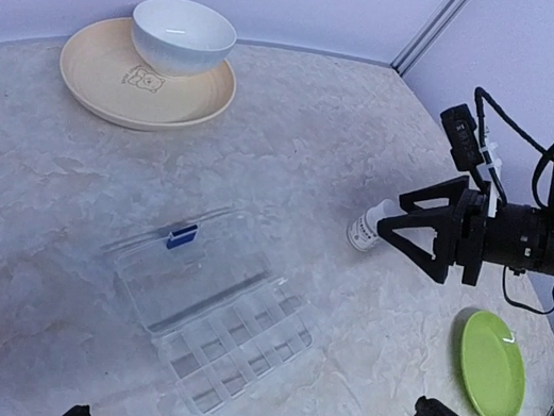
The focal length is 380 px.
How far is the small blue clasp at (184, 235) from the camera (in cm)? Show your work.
True span ≈ 2.6 cm
Edge pixels: (166, 242), (196, 231)
Span in pixels = √((196 − 166)² + (242 − 231)²) = 32 px
Distance = focal length × true span ÷ span in pixels = 380 × 2.6 ÷ 32 = 30.9 cm
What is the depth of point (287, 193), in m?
0.392
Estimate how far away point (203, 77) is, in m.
0.421
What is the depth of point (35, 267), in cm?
25.3
